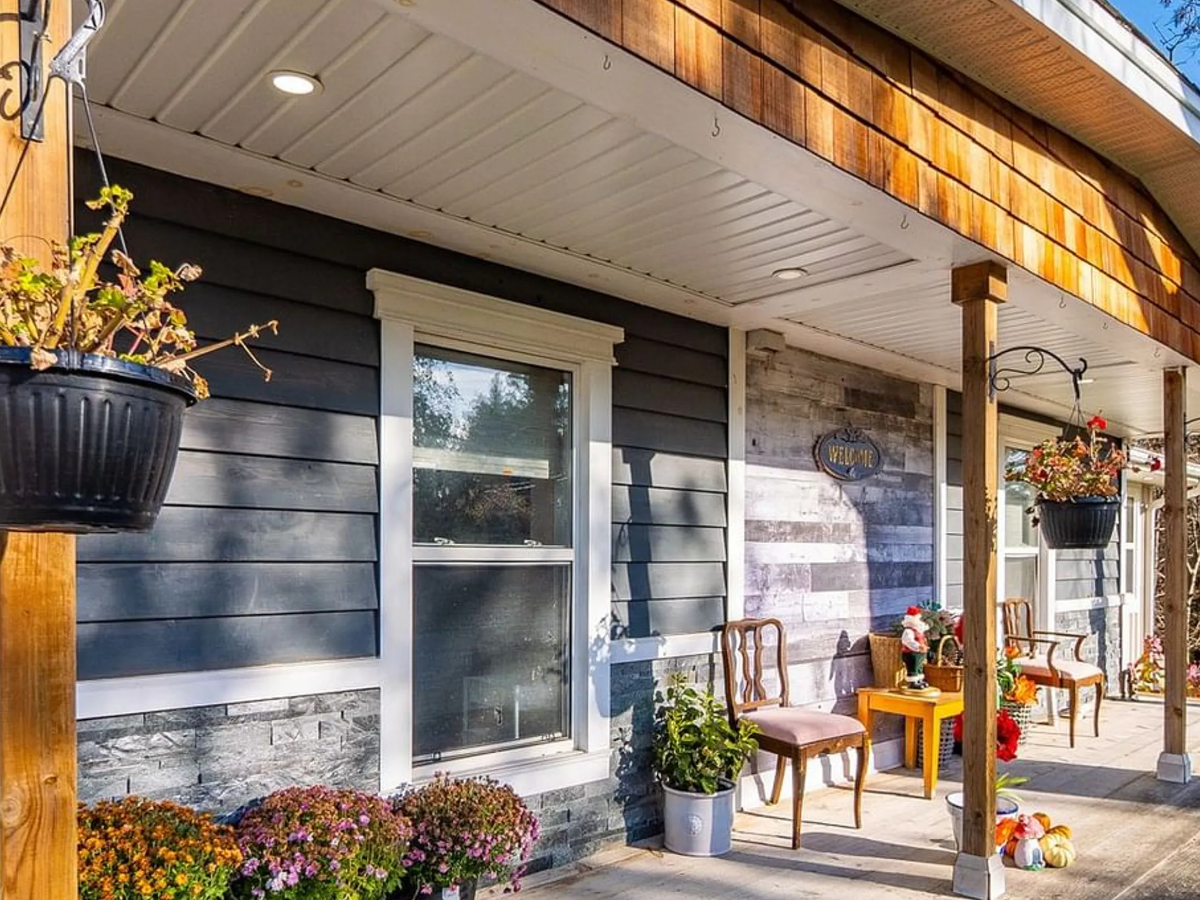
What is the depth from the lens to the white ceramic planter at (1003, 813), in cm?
359.8
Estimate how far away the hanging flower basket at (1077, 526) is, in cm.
397.7
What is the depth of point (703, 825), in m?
3.713
